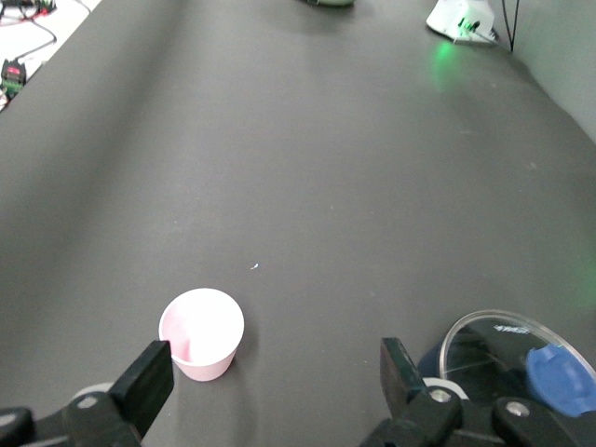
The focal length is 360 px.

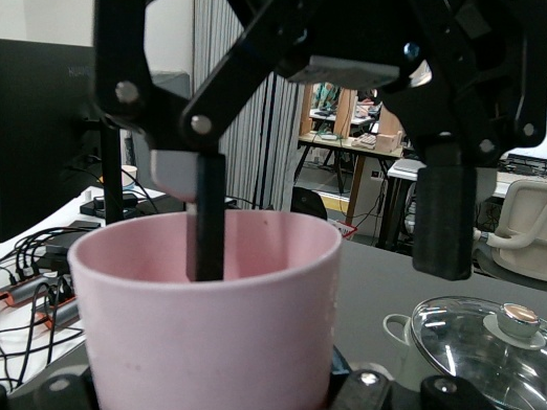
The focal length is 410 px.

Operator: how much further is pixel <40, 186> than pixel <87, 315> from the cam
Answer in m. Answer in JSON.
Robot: {"estimate_m": 0.64}
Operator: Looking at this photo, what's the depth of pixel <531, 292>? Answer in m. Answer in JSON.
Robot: {"estimate_m": 0.99}
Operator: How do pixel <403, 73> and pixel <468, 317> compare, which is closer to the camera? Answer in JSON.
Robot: {"estimate": "pixel <403, 73>"}
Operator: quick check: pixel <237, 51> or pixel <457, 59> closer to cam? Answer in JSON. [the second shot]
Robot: {"estimate": "pixel <237, 51>"}
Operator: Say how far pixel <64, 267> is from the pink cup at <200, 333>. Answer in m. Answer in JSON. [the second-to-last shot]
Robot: {"estimate_m": 0.19}
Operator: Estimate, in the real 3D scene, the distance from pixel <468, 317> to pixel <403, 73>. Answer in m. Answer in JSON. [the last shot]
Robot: {"estimate_m": 0.51}
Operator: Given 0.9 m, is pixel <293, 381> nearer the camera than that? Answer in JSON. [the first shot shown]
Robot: {"estimate": true}
